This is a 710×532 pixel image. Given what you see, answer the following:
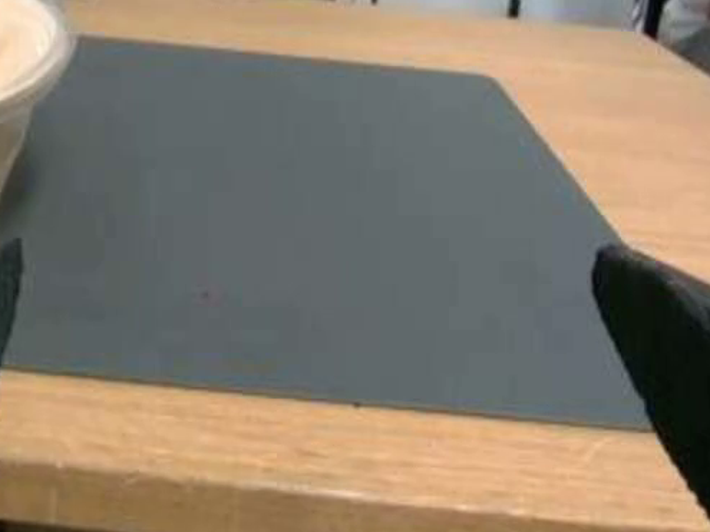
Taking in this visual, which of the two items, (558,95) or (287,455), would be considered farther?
(558,95)

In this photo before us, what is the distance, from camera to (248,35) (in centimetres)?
63.4

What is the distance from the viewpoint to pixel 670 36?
1908 millimetres

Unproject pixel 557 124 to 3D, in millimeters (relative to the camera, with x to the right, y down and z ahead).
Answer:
(143, -77, 526)

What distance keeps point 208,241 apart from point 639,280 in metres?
0.239

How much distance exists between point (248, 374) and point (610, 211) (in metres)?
0.247

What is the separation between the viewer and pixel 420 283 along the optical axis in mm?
325

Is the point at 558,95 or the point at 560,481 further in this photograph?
the point at 558,95

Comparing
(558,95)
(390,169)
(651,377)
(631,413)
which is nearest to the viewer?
(651,377)

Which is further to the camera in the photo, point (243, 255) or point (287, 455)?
point (243, 255)

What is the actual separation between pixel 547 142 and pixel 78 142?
0.309 meters

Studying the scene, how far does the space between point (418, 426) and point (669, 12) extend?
192.6 cm

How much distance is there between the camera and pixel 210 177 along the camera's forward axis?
38.2 cm

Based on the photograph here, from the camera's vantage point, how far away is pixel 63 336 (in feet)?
0.838

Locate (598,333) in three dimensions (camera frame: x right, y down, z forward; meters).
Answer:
(0.101, 0.021, 0.314)

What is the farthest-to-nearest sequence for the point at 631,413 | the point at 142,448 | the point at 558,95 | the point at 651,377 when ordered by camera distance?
the point at 558,95, the point at 631,413, the point at 142,448, the point at 651,377

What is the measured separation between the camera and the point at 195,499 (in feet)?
0.696

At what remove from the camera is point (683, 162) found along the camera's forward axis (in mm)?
497

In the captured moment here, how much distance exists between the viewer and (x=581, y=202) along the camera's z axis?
41.8 cm

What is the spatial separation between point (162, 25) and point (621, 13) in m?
2.723

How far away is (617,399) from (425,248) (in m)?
0.104

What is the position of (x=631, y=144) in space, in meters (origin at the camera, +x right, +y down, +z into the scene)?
(0.187, -0.063, 0.510)

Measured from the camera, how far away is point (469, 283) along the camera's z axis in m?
0.331
